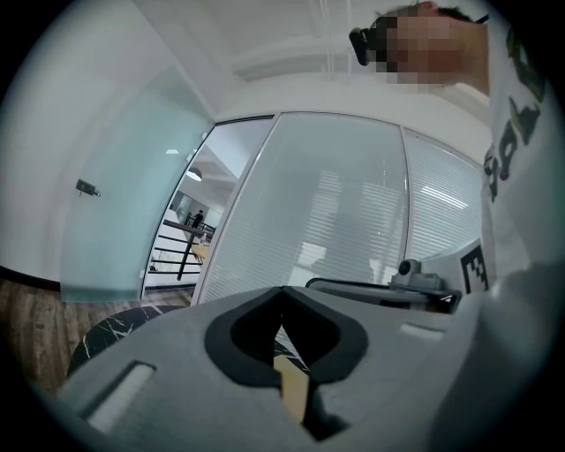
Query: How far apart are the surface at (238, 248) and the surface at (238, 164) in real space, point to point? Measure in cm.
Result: about 156.6 centimetres
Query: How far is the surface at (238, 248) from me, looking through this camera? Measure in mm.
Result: about 824 millimetres
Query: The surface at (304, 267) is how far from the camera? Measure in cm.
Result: about 68.4 centimetres
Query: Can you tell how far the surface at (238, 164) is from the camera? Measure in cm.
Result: about 188.7 centimetres
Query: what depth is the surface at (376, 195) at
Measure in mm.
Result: about 699 millimetres
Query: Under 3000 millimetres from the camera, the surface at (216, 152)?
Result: yes
